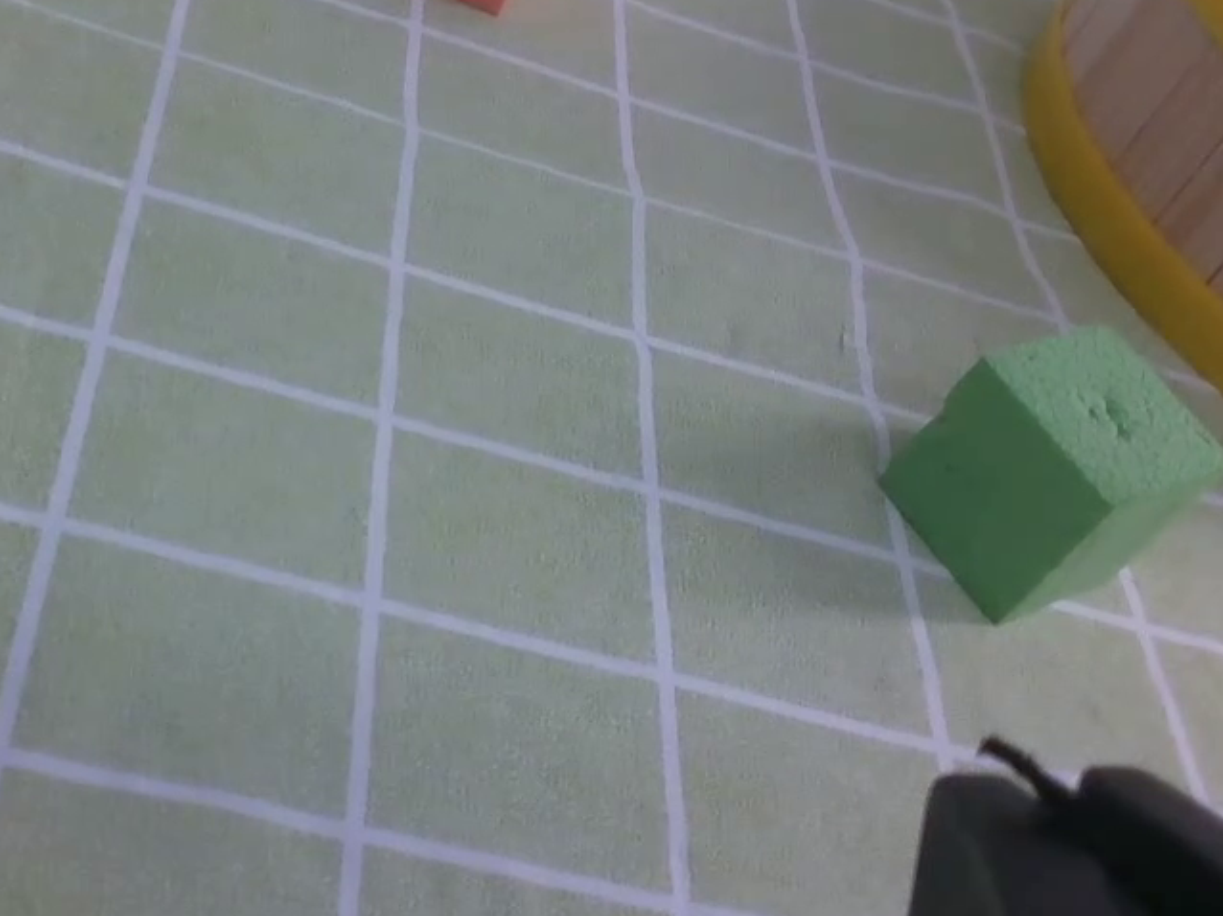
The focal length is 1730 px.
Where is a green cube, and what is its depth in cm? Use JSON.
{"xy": [1062, 458], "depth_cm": 27.8}
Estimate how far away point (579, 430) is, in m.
0.296
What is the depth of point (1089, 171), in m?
0.393
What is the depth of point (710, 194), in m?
0.357
